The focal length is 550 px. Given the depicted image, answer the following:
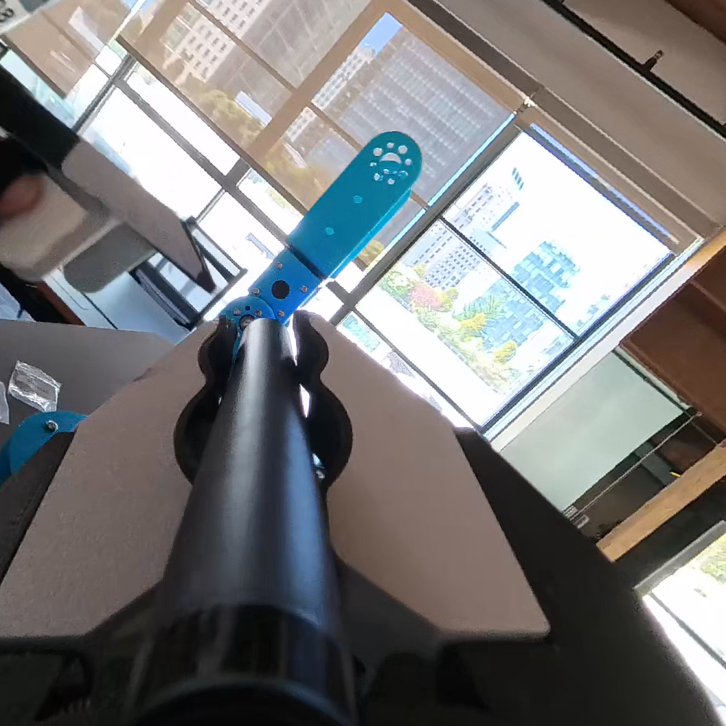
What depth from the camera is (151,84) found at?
383.2cm

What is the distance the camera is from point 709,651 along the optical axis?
11.798 ft

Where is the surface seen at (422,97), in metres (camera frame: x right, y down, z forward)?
(0.330, -1.674, 3.640)

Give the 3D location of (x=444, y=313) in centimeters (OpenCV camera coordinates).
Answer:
(47.2, -31.0, 371.0)

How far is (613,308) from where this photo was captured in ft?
11.789

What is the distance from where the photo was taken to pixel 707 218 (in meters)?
3.234

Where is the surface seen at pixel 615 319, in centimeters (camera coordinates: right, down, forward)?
(137.1, -24.0, 342.2)

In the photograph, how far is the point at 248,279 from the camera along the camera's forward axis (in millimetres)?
3526

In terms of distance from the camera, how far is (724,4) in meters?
3.018

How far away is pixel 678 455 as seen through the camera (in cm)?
297.6

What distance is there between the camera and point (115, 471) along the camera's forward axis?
8.0 centimetres

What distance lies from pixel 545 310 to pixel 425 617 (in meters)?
3.746

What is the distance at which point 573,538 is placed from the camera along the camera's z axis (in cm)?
8.1
